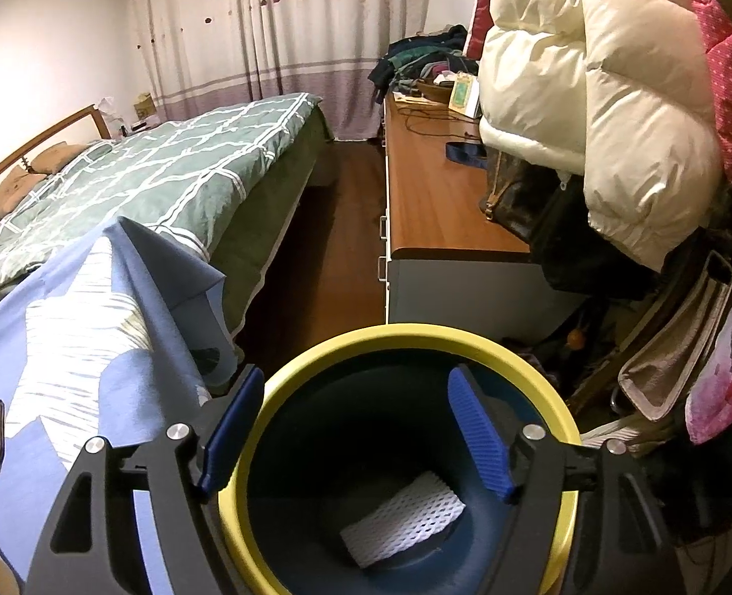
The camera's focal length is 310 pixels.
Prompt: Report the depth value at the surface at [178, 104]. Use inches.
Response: It's about 86.3 in away.

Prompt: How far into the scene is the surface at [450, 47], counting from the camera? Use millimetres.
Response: Looks like 1473 mm.

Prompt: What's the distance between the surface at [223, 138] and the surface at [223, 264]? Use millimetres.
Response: I get 699 mm.

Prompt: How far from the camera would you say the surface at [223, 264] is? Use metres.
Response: It's 0.761 m away.

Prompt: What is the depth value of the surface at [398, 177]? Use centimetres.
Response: The camera is 70.4 cm from the surface at [398, 177].

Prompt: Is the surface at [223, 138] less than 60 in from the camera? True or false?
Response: True.

